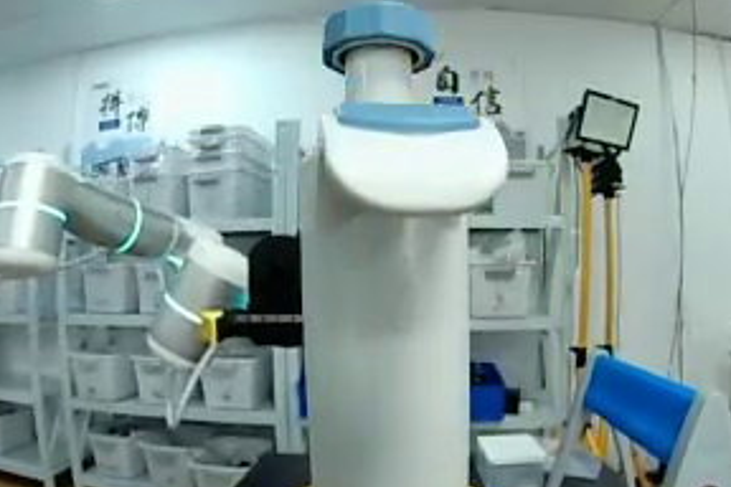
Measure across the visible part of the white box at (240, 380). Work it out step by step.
Physical span ~ 31.3 cm
Edge pixels: (201, 380), (270, 380)
Span in pixels = 270 - 201 = 69 px
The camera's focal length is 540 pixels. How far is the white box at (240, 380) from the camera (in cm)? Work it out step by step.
Depth = focal length * physical span / span in pixels = 540 * 31.3 / 69 = 245.0 cm
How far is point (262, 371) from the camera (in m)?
2.337
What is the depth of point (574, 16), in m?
2.639
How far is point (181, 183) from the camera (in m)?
2.256
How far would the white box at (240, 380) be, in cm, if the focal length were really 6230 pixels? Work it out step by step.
Depth = focal length * physical span / span in pixels = 6230 * 31.3 / 69 = 2826.1 cm
